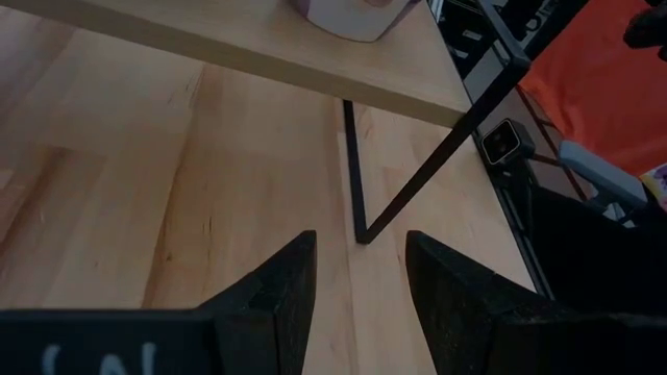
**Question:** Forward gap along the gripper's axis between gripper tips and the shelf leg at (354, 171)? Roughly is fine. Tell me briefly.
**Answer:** Close to 22 cm.

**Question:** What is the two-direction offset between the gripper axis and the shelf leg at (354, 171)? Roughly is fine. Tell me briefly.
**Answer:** Go 1 cm right and 4 cm down.

